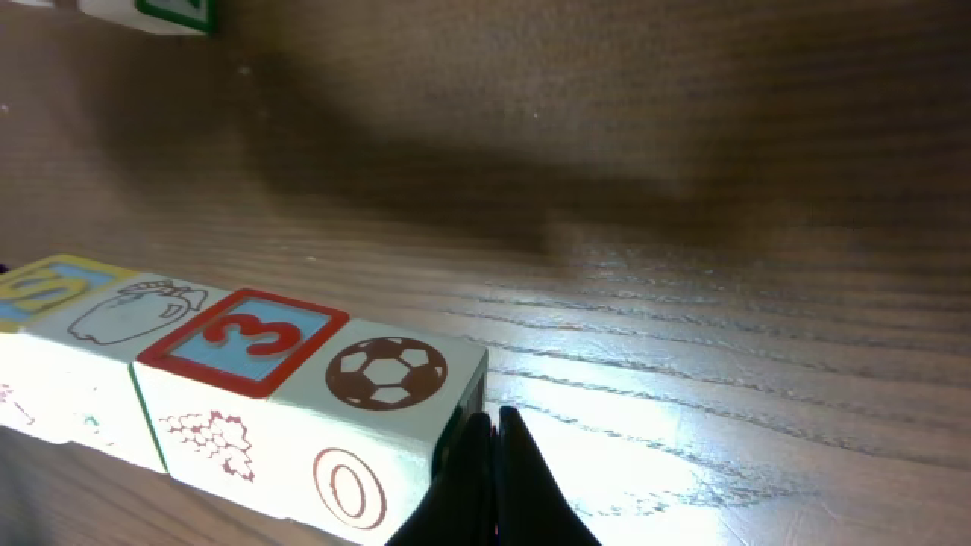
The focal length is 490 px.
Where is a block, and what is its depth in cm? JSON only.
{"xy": [88, 338], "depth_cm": 10.1}
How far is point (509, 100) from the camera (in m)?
0.146
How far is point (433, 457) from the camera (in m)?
0.079
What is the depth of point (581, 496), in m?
0.155
